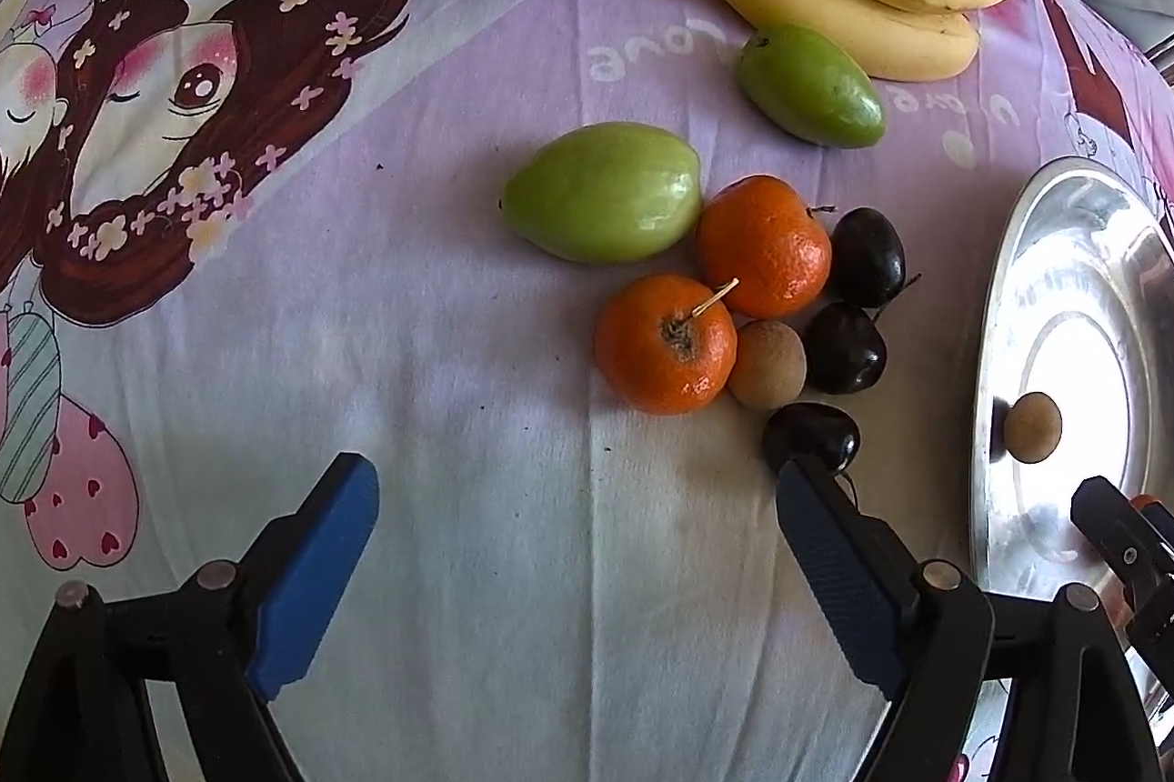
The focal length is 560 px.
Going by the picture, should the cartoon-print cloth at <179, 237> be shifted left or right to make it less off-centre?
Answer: right
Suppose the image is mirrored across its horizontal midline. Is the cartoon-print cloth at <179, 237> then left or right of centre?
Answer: left
